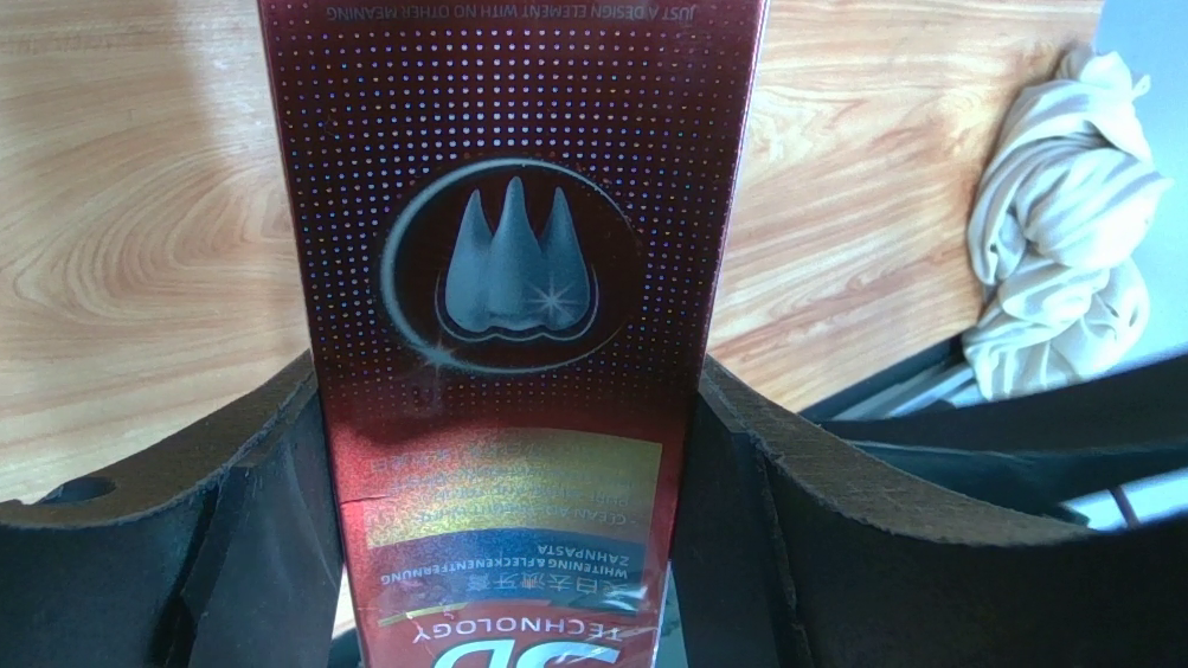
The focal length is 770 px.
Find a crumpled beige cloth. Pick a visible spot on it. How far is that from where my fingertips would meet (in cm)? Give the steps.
Where the fingertips would meet: pixel (512, 347), depth ≈ 14.9 cm
Crumpled beige cloth: pixel (1061, 225), depth ≈ 50.5 cm
Forward = object depth − fingertip depth = 50.5 − 14.9 = 35.6 cm
Right of the fingertips ≈ 36.2 cm
Down from the fingertips ≈ -3.5 cm
Total distance = √(forward² + right² + down²) = √(35.6² + 36.2² + (-3.5)²) = 50.9 cm
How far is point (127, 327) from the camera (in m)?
0.23
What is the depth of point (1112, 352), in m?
0.60
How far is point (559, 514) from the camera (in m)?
0.12
